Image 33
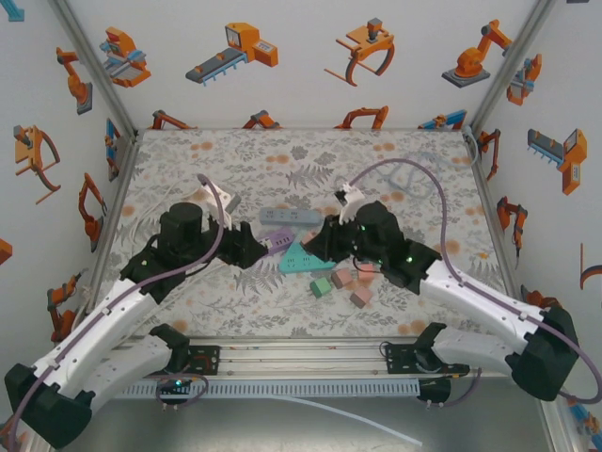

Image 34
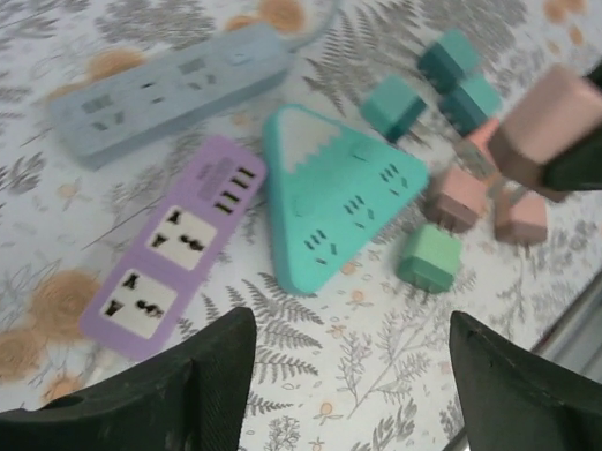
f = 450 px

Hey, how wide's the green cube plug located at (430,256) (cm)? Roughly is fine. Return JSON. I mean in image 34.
{"value_cm": 5}
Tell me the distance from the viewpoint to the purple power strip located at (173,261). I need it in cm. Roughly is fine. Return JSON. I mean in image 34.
{"value_cm": 29}
